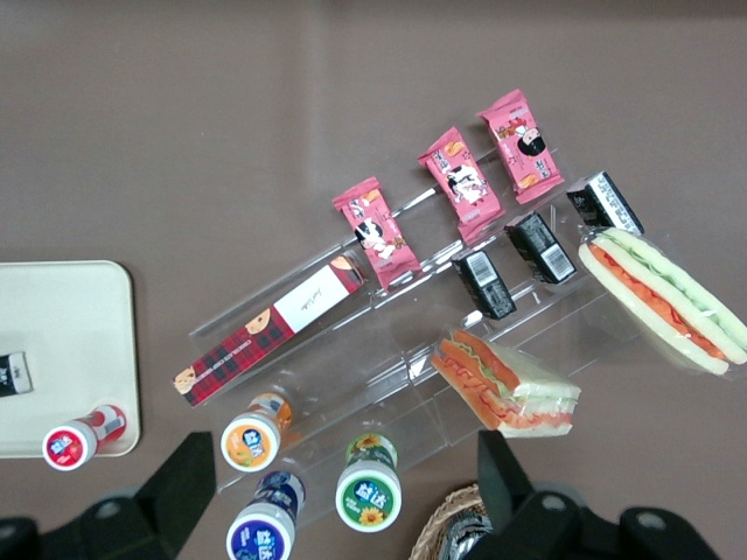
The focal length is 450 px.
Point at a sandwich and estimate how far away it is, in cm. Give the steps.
Location: (689, 323)
Edge pixels: (642, 326), (689, 276)
Apparent size = sqrt((689 - 642)**2 + (326 - 276)**2) = 69 px
Physical size ~ 5.6 cm
Distance = focal length * physical size / apparent size = 450 * 5.6 / 69 = 36.5 cm
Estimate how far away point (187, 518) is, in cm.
11.9
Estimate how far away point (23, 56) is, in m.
0.589
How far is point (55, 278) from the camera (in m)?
0.603
